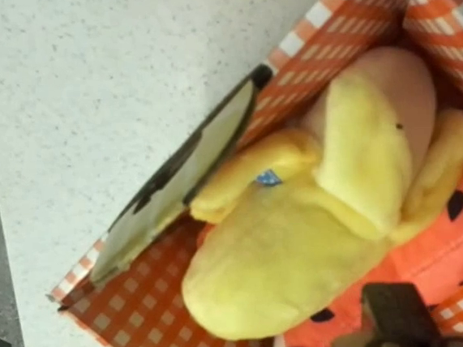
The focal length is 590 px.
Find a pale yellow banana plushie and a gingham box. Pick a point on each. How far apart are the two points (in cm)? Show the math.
Pale yellow banana plushie: at (366, 163), depth ≈ 17.0 cm
Gingham box: at (370, 11), depth ≈ 16.3 cm
Offset across the image ≈ 4.1 cm
Depth offset = 17.0 - 16.3 = 0.7 cm
Straight-line distance = √(offset across the image² + depth offset²) = √(4.1² + 0.7²) = 4.2 cm
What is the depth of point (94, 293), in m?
0.220
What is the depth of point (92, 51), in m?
0.279
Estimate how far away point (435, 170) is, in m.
0.195
